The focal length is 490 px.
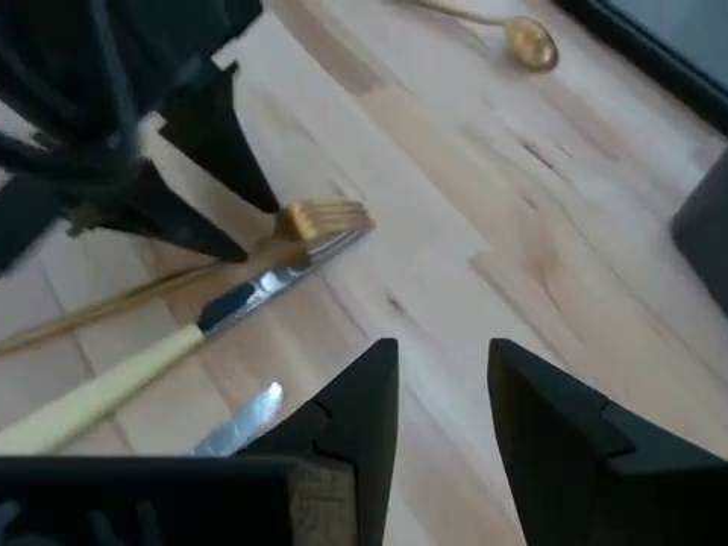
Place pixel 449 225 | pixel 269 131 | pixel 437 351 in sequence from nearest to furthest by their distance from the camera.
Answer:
pixel 437 351 → pixel 449 225 → pixel 269 131

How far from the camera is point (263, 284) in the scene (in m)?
0.275

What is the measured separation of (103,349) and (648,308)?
0.301m

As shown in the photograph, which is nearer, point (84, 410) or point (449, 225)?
point (84, 410)

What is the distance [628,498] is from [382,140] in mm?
310

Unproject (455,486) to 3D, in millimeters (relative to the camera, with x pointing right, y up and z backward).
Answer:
(44, -101, -229)

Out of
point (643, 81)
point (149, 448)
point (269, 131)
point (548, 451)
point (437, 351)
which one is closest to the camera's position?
point (548, 451)

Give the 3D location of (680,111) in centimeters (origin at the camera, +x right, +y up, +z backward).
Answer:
(25.0, 12.8, -36.9)

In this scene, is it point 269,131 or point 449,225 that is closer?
point 449,225

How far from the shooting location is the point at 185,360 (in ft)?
0.840

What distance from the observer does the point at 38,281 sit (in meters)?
0.274

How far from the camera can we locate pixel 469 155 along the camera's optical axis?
33.5 centimetres

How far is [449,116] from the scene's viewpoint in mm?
353

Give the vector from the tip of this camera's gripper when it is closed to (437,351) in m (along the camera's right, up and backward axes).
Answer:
(0.021, -0.023, -0.155)

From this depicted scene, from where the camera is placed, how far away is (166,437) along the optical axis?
236 mm

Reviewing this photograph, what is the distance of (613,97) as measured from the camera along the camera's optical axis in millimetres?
373

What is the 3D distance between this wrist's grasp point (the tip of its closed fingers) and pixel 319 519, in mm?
68

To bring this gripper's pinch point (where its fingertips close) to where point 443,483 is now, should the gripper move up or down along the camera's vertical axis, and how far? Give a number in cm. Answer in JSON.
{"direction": "down", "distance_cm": 8.0}

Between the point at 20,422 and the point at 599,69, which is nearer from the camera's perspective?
the point at 20,422

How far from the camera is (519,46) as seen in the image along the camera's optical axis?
1.258 feet

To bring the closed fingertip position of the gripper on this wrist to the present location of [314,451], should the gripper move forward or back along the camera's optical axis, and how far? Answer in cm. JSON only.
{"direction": "back", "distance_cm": 4.7}

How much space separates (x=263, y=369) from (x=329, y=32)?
27.7 cm

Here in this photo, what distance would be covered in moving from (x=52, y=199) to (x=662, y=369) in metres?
0.300

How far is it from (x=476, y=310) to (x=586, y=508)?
22.0cm

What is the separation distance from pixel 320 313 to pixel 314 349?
0.021m

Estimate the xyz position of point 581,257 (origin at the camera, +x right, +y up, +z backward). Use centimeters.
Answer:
(13.6, 1.0, -29.7)

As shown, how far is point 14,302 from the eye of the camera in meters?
0.267
